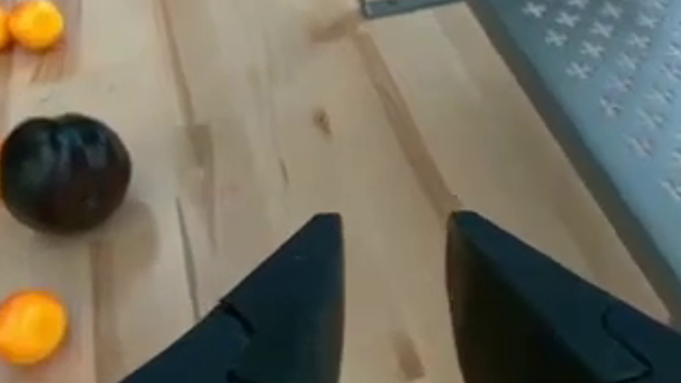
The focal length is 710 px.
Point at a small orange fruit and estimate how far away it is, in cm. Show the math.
Pixel: (27, 322)
Edge pixels: (27, 292), (27, 364)
Size in the image = 364 - 292 = 72 px
Physical size ≈ 2.9 cm
Depth = focal length · physical size / size in the image = 710 · 2.9 / 72 = 28.6 cm
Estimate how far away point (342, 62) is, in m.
0.43
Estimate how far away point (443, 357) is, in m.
0.30
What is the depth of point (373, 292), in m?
0.32
